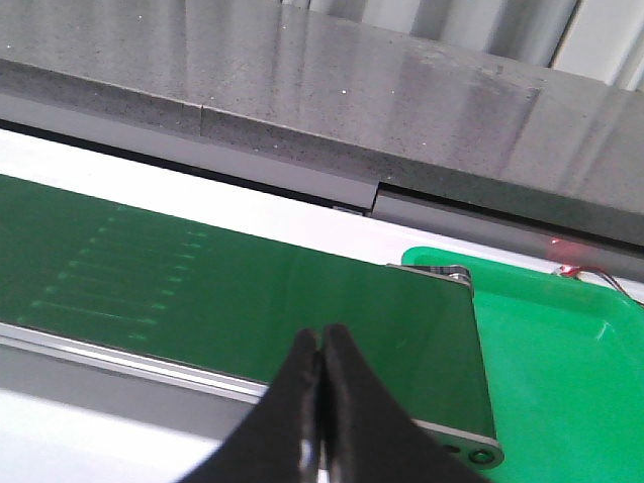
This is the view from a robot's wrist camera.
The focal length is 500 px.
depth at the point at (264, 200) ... 60.1 cm
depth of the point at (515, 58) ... 106.5 cm
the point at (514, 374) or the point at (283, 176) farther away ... the point at (283, 176)
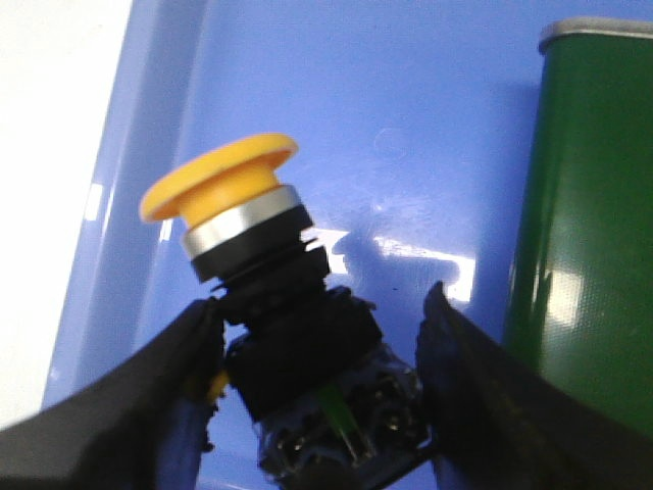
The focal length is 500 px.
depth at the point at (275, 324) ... 10.9 cm
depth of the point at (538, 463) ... 6.7 cm
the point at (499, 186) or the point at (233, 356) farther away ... the point at (499, 186)
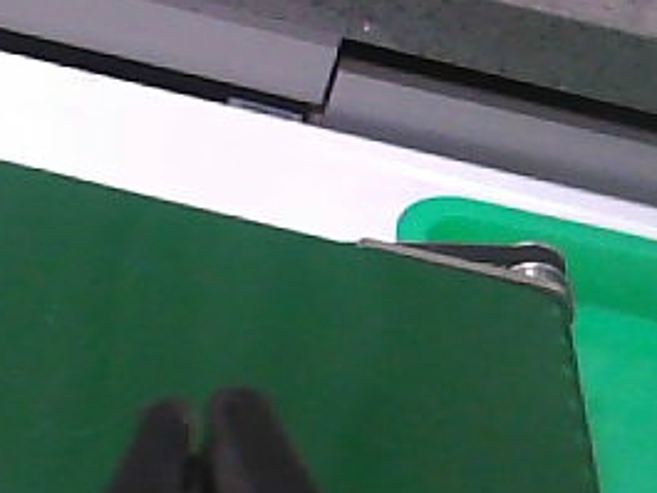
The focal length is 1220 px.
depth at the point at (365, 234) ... 55.7 cm
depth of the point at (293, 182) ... 57.4 cm
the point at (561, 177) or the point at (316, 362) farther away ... the point at (561, 177)
